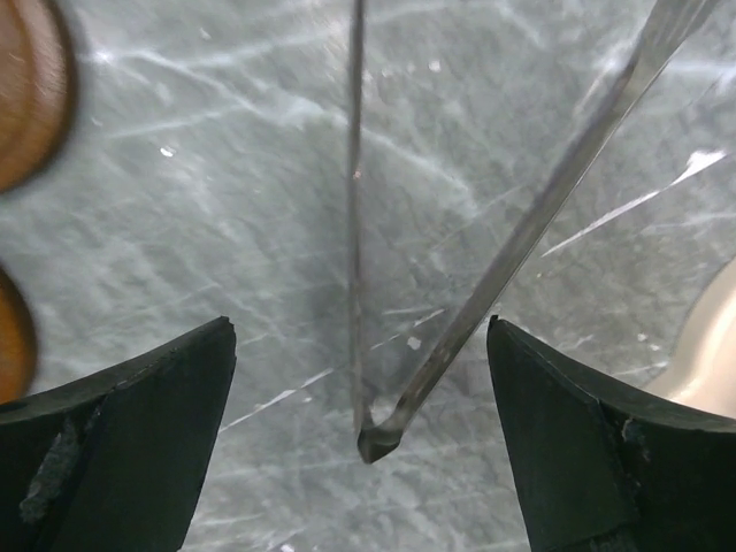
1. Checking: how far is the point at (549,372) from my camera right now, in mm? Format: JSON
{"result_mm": 97}
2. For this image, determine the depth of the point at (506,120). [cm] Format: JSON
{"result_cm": 20.0}
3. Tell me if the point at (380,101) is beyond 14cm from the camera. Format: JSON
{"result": true}
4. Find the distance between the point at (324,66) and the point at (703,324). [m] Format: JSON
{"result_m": 0.225}
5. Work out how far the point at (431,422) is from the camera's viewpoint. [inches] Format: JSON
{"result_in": 9.4}
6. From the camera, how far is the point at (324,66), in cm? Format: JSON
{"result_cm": 18.8}
